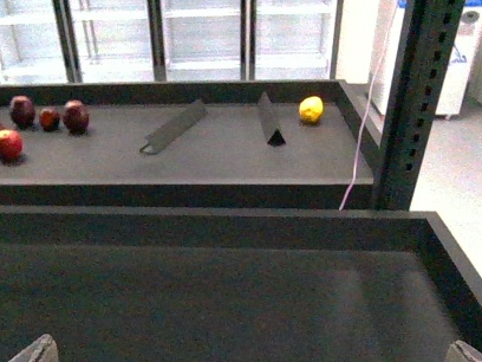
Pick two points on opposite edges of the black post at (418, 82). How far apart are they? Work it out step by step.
Physical size ~ 7.2 cm
Edges: (393, 76), (441, 89)
Apparent size = sqrt((441 - 393)**2 + (89 - 76)**2) = 50 px
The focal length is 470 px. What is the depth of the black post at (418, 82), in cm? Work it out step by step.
Depth = focal length * physical size / apparent size = 470 * 7.2 / 50 = 67.7 cm
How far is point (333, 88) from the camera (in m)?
1.48
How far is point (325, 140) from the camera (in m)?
1.24
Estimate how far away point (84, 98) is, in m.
1.54
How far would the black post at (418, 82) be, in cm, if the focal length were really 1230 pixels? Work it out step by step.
Depth = focal length * physical size / apparent size = 1230 * 7.2 / 50 = 177.1 cm
